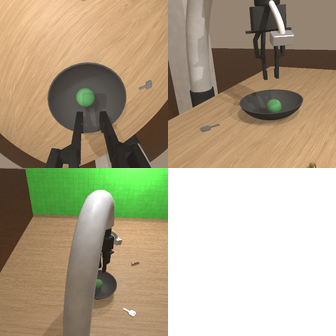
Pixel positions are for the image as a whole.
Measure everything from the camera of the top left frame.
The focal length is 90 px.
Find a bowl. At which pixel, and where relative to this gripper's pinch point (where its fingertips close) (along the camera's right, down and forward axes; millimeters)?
[94,80], offset (15, -53, 97)

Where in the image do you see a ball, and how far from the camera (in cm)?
(85,97), 18.4 cm

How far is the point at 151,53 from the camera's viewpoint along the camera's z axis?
0.201 metres

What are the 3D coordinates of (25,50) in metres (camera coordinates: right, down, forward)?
(-0.153, -0.087, 0.193)

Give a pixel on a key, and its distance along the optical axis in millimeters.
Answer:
[147, 85], 224 millimeters

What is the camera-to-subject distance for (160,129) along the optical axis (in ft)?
4.353

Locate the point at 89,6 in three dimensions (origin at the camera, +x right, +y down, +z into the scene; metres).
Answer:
(0.013, -0.191, 0.166)

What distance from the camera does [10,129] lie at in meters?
0.275

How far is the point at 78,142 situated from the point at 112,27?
23.2 cm

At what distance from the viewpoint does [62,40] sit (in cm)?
19.1

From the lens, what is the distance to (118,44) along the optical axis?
7.70 inches

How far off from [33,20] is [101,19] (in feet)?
0.581

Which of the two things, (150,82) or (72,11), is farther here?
(150,82)

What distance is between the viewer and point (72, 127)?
0.717ft

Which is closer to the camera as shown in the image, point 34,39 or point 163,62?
point 34,39

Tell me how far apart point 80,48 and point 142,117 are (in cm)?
30.6

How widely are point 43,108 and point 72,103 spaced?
9.0cm

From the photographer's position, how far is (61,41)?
7.55 inches

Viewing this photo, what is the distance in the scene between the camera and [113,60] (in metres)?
0.207
